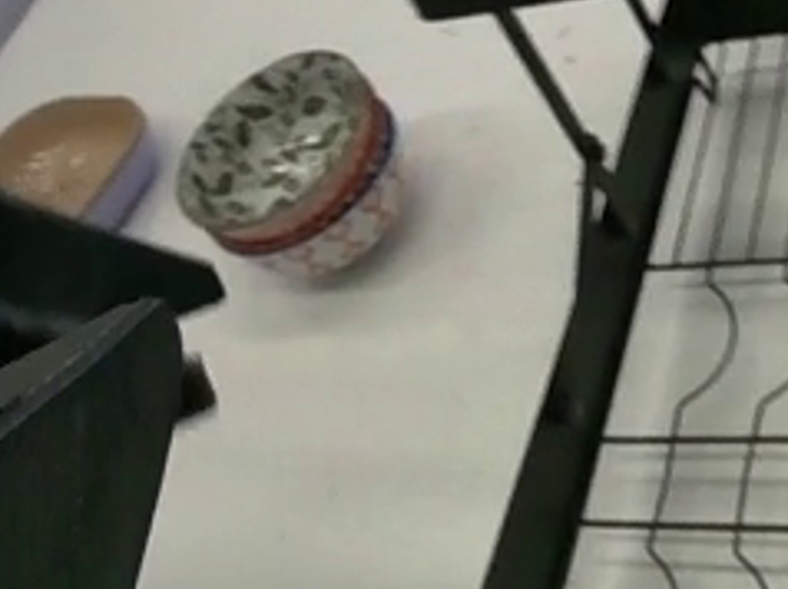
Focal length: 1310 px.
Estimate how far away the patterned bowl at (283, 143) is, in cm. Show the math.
True size ~ 11.6 cm
Edges: (202, 227), (359, 70)
Apparent size = sqrt((359 - 202)**2 + (227 - 70)**2) = 222 px
Depth = focal length * true size / apparent size = 1310 * 11.6 / 222 = 68.5 cm
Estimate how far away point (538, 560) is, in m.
0.488
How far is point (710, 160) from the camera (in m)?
0.649
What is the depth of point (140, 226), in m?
0.828
